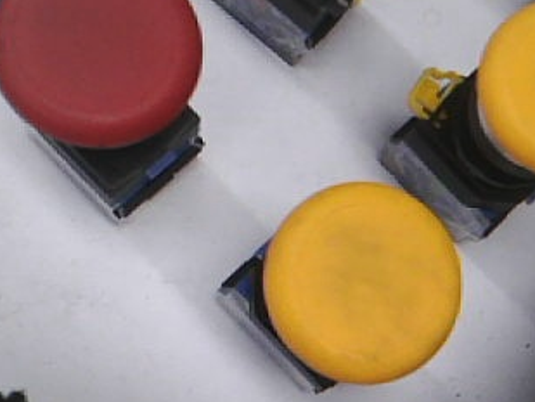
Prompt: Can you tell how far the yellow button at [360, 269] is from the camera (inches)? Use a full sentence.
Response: Looking through the camera, the yellow button at [360, 269] is about 6.2 inches away.

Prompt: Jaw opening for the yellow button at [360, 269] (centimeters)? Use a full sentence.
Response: The yellow button at [360, 269] has a width of 3.7 centimeters.

